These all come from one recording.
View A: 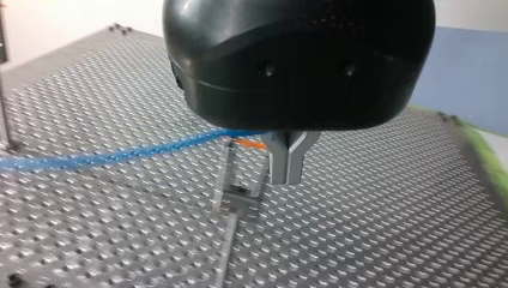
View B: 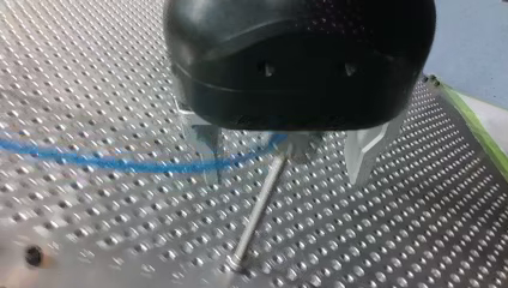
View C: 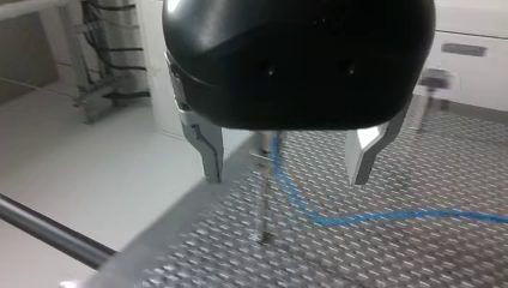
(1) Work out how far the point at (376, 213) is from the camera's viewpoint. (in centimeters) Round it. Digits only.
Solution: 47
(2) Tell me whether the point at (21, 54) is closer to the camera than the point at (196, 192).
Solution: No
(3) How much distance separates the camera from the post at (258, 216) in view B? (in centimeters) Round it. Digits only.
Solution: 24
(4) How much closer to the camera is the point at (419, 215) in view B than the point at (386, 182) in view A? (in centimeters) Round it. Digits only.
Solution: 15
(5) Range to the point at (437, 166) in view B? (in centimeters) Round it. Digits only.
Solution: 50
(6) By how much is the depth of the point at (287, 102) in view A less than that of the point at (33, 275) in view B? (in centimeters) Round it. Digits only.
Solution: 12
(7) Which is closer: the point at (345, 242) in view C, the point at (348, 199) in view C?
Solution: point at (345, 242) in view C
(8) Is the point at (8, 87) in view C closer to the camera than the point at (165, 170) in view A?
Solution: No
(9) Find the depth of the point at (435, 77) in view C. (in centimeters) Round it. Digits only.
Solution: 56
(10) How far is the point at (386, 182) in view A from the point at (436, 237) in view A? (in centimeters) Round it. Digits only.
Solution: 11
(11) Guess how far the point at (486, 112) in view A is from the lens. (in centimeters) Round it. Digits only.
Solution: 91
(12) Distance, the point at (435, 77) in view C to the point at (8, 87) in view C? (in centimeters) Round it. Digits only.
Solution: 256
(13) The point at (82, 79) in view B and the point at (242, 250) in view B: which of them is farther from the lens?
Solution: point at (82, 79) in view B
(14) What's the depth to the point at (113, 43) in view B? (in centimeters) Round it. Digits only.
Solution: 47
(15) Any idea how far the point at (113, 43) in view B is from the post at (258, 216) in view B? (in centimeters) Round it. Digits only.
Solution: 35
